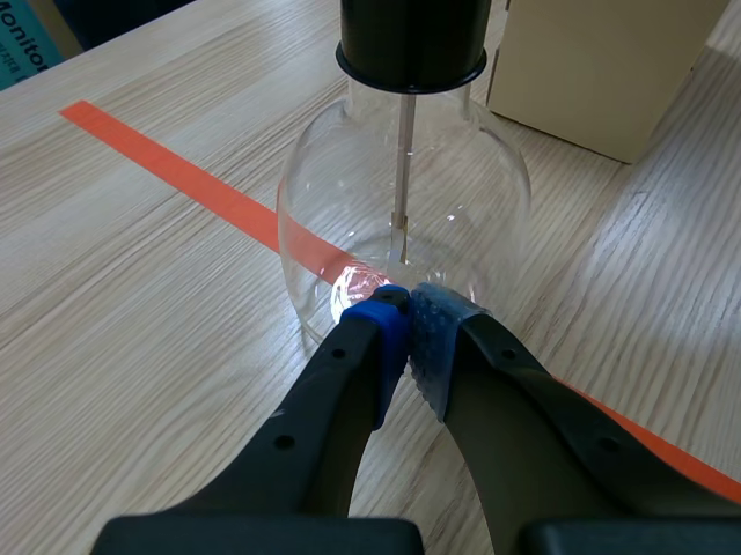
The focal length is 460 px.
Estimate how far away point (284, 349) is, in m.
0.198
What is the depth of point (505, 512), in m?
0.086
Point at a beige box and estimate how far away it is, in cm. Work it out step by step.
Pixel: (591, 72)
Edge pixels: (508, 18), (681, 83)
Size in the image = √((681 - 508)² + (83 - 18)²) = 185 px
Actual size ≈ 9.4 cm
Distance = focal length · actual size / size in the image = 460 · 9.4 / 185 = 23.4 cm
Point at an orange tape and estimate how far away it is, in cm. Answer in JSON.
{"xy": [320, 257], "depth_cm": 15.0}
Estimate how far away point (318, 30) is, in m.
0.363
